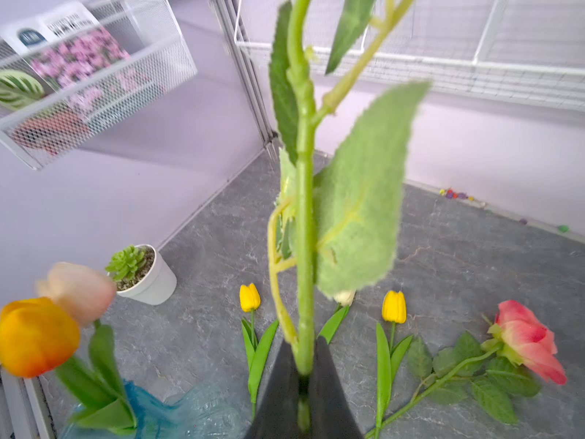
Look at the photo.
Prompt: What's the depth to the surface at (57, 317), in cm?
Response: In camera coordinates, the surface at (57, 317) has a depth of 14.9 centimeters.

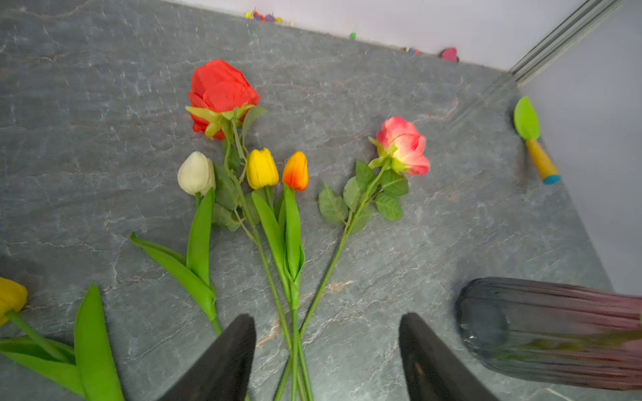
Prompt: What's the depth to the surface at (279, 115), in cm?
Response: In camera coordinates, the surface at (279, 115) has a depth of 32.9 centimeters.

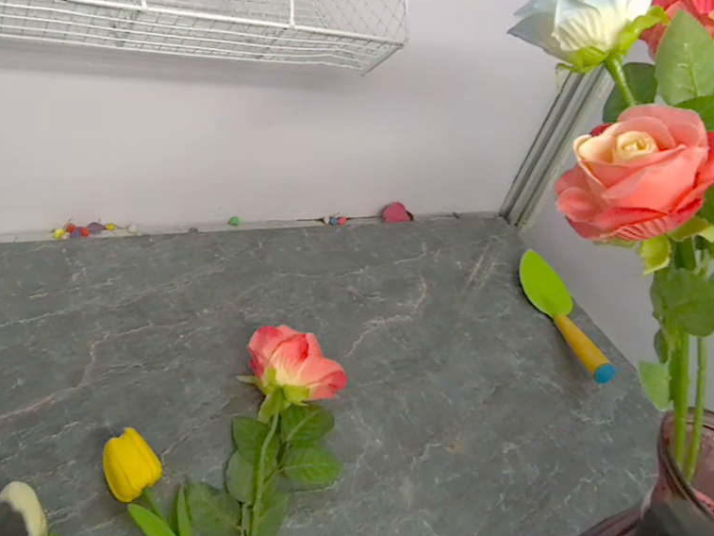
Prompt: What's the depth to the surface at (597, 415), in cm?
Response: In camera coordinates, the surface at (597, 415) has a depth of 73.4 centimeters.

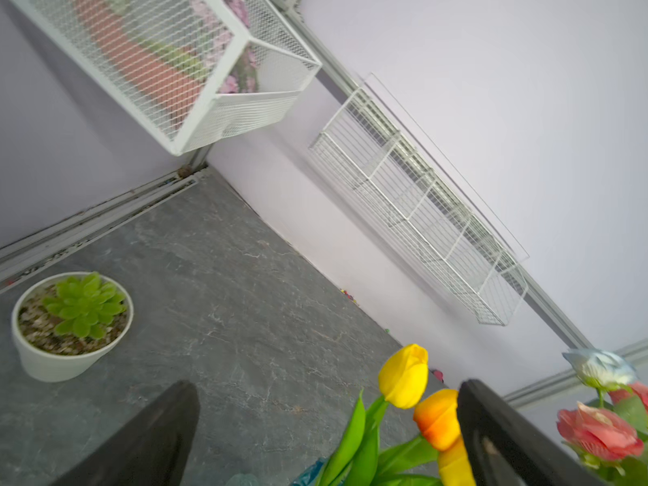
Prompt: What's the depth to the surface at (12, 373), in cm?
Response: In camera coordinates, the surface at (12, 373) has a depth of 28.2 centimeters.

